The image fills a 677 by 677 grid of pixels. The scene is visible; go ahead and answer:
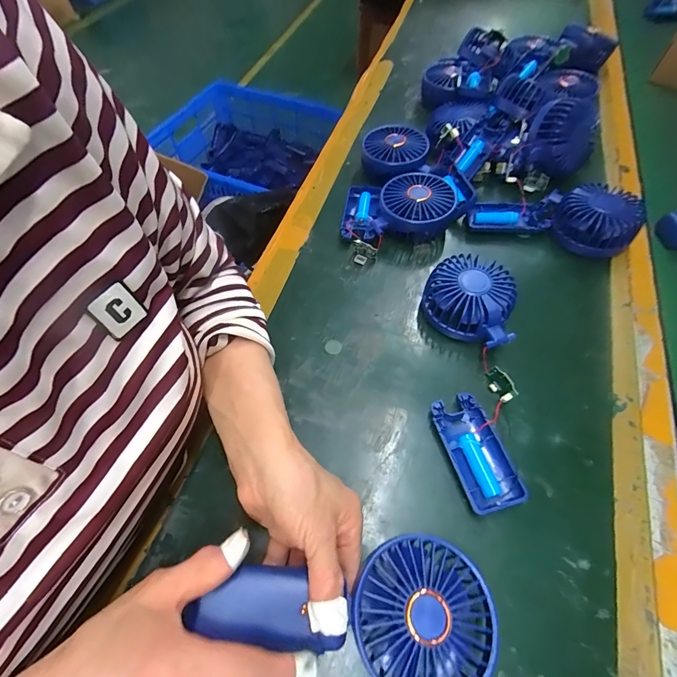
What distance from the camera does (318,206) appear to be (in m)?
0.49

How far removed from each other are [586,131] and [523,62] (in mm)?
242

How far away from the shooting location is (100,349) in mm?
190

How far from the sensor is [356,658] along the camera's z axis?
23.9 cm

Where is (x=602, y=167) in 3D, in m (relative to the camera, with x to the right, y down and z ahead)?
(0.369, -0.238, 0.511)

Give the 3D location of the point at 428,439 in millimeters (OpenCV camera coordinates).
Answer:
(79, 89, 317)

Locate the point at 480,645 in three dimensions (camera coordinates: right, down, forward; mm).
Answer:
(84, 182, 213)

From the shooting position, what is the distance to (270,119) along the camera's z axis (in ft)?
4.65

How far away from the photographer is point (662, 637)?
24.4cm

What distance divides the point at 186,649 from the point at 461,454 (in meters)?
0.23

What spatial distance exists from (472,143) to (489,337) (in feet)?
0.96

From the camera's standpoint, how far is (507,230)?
1.445ft

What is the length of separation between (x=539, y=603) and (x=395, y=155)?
0.49 meters

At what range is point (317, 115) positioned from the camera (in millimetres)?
1233

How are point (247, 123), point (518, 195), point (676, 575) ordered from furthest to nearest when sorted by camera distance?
point (247, 123) → point (518, 195) → point (676, 575)

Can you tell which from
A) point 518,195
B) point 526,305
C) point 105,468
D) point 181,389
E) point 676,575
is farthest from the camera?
point 518,195

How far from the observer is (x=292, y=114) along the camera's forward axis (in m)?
1.33

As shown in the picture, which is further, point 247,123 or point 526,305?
point 247,123

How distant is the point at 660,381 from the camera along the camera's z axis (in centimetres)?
33.6

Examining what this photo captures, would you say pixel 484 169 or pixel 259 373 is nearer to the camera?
pixel 259 373

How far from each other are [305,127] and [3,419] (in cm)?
139.3

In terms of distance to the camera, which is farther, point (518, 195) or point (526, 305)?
point (518, 195)

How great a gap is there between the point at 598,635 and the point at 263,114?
166.8cm
